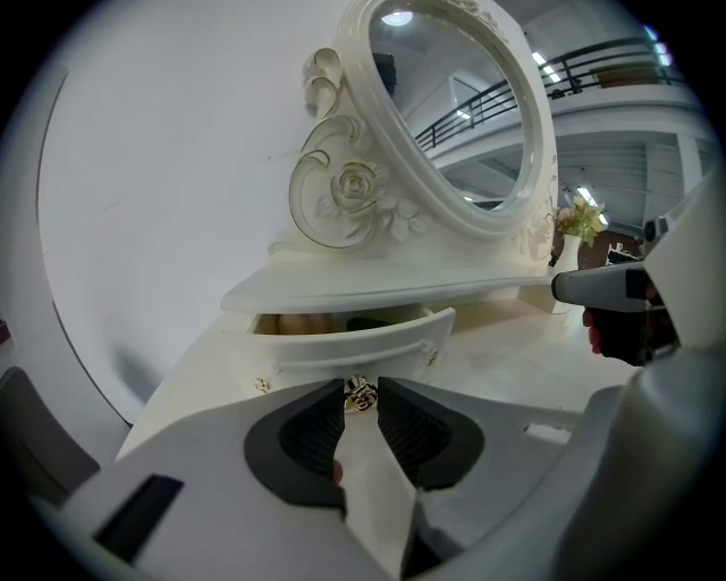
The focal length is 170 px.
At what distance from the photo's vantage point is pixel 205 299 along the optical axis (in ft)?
0.79

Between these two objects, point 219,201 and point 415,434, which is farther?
point 219,201

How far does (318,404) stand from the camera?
0.237 feet

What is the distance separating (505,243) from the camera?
303mm

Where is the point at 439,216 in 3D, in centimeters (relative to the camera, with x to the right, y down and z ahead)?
(12.2, -11.8, 24.3)

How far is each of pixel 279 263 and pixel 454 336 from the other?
26.9cm

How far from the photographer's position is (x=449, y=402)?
0.07 m

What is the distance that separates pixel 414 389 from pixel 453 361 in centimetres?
14.2

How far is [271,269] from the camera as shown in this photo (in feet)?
0.63

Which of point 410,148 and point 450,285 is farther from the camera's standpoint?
point 410,148

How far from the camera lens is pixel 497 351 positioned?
199mm

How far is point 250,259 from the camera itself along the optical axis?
9.25 inches

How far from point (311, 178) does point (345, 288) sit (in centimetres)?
16.1

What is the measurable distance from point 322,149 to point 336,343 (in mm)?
232

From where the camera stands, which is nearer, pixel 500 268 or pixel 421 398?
pixel 421 398

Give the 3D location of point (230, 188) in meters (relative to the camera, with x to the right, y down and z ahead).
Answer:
(-0.194, -0.152, 0.196)

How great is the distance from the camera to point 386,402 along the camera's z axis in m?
0.09

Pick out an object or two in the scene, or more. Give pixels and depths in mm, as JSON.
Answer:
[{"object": "small metal knob", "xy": [360, 395], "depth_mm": 100}, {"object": "small curved drawer", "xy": [363, 335], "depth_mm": 103}]
